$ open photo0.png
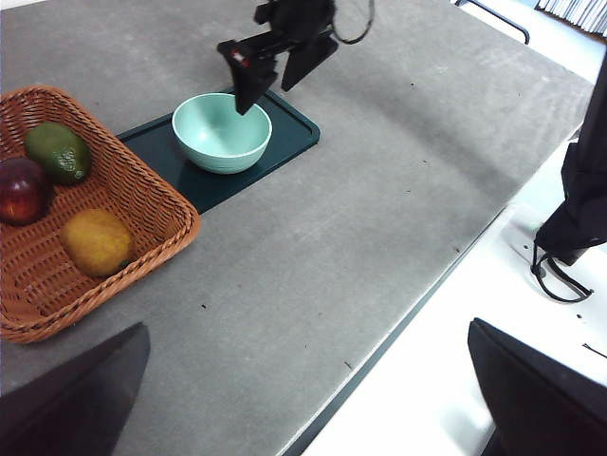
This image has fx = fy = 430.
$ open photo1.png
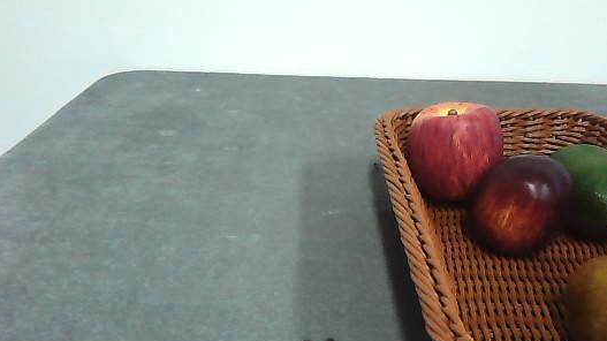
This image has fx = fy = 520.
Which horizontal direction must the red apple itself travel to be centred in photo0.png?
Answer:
right
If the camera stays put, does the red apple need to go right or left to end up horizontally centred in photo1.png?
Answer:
left
